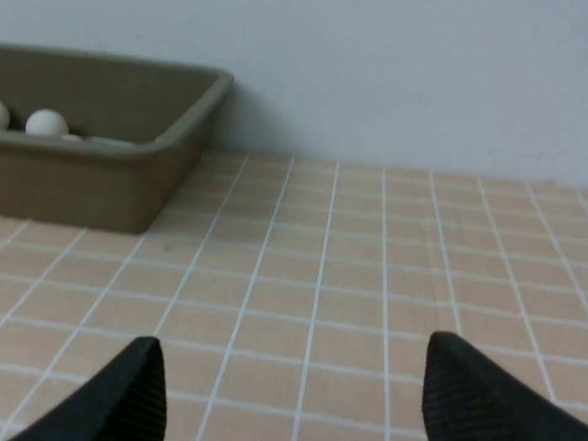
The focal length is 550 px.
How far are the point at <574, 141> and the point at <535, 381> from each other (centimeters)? about 31.8cm
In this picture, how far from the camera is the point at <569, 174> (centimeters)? about 58.3cm
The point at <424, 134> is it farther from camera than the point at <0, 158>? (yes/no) yes
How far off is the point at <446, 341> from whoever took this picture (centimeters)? about 11.0cm
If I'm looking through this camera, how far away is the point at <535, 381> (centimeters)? about 33.5cm
